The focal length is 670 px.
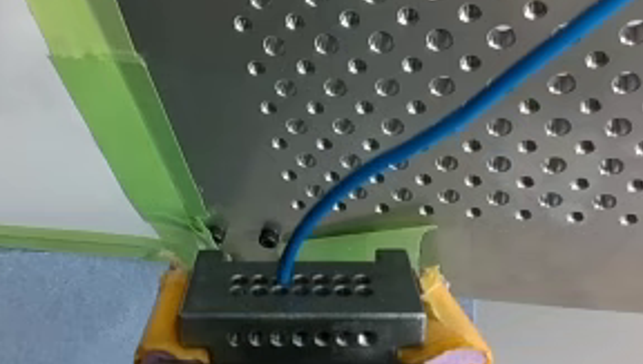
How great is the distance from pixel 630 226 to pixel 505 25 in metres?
0.115

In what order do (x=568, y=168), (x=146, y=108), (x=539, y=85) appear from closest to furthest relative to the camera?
1. (x=539, y=85)
2. (x=568, y=168)
3. (x=146, y=108)

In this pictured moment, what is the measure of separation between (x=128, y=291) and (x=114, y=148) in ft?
0.494

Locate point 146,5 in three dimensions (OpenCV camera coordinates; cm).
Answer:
(-6.7, -6.7, 25.6)

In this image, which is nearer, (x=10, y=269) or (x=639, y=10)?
(x=639, y=10)

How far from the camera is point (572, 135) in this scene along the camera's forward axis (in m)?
0.261

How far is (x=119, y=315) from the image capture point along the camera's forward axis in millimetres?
458

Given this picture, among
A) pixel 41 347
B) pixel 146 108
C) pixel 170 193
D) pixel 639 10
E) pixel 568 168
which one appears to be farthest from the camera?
pixel 41 347

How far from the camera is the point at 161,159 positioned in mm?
323

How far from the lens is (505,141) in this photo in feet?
0.886

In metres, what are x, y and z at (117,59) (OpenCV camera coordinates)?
(-0.086, -0.051, 0.280)

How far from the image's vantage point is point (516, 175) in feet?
0.926

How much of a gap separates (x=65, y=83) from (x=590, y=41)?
214mm

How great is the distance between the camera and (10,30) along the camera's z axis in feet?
0.926

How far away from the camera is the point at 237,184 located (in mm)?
324

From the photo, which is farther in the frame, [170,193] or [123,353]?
[123,353]

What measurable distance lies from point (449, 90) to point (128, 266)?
256mm

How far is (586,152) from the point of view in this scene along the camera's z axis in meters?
0.267

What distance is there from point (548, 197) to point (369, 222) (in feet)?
0.268

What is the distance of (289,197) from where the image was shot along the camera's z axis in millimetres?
323

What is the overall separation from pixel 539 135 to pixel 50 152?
23.6cm

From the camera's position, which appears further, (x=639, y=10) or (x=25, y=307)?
(x=25, y=307)

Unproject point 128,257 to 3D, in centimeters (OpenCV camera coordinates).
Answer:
(-12.0, 4.7, 41.3)
